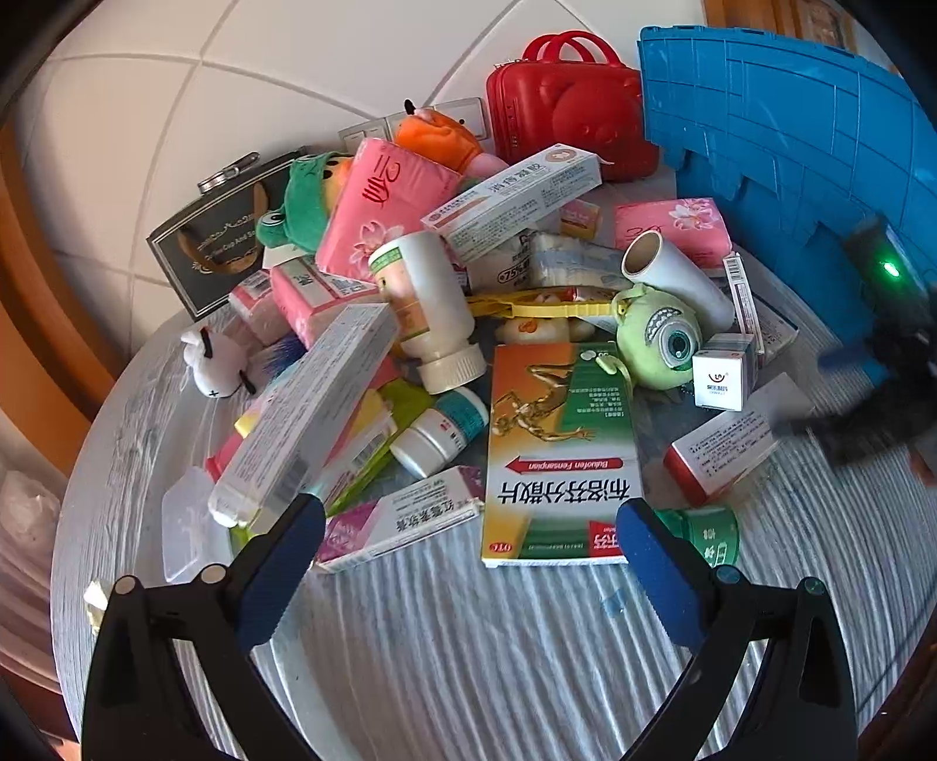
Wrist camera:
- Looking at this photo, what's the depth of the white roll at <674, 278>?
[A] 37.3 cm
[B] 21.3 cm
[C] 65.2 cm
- [B]
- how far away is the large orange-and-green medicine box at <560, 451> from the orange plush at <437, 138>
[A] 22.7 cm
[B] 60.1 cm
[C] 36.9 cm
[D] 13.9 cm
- [C]
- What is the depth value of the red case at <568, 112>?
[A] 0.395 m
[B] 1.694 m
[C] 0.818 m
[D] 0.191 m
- [A]
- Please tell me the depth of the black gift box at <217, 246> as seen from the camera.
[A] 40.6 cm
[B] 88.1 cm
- [A]
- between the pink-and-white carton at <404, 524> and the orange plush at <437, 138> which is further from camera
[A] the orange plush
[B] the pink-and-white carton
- [A]
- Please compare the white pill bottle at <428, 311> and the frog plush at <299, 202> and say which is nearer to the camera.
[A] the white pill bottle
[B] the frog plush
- [A]
